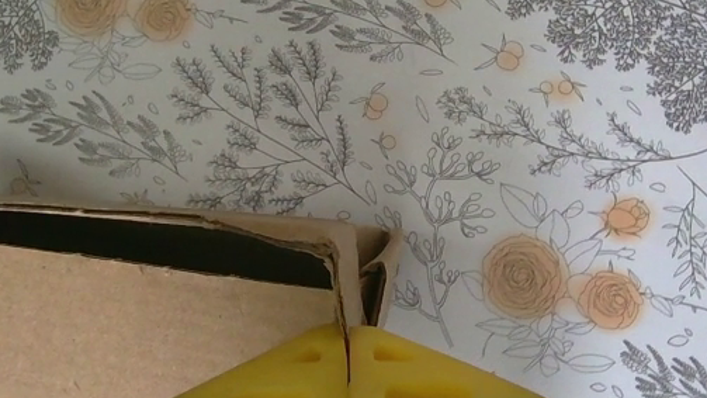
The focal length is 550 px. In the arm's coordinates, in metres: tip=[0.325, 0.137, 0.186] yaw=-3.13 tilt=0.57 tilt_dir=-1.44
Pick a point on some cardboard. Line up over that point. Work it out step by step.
Cardboard: pixel (92, 311)
Spot straight below the gripper: (372, 265)
Error right in the image ≈ -0.052 m
Error up in the image ≈ 0.006 m, after correcting for the viewing angle (in raw pixels, the point is below the landing spot)
Image right, in the arm's axes = (cos(yaw), sin(yaw)) = (cos(-3.13), sin(-3.13)) = (-1.000, -0.012)
Image up, in the arm's axes = (-sin(yaw), cos(yaw)) = (0.012, -1.000)
Move = error right · image right + error up · image up = -0.052 · (-1.000, -0.012) + 0.006 · (0.012, -1.000) = (0.052, -0.005) m
Goal = tip + move = (0.325, 0.137) + (0.052, -0.005) = (0.377, 0.132) m
Distance to move = √(0.052² + (-0.005)²) = 0.052 m
Lined up before moving (within 0.02 m)? 0.052 ≥ 0.02, so no
